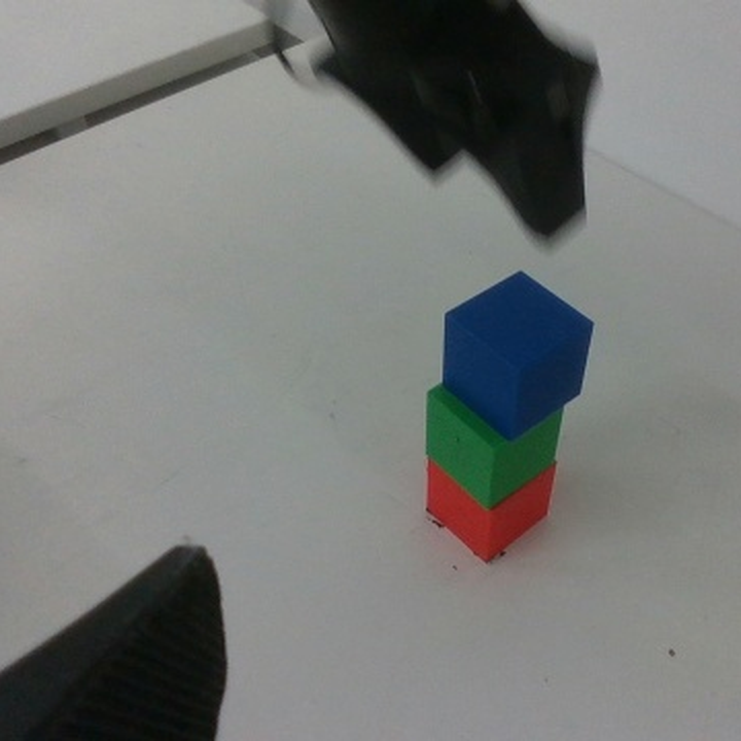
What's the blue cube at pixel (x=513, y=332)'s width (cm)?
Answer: 6.9 centimetres.
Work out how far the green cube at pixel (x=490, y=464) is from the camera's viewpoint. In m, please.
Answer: 0.450 metres.
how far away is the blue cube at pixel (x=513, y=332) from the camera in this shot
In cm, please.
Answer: 41.9 centimetres.
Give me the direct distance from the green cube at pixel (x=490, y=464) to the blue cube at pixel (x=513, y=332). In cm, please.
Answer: 7.0 centimetres.
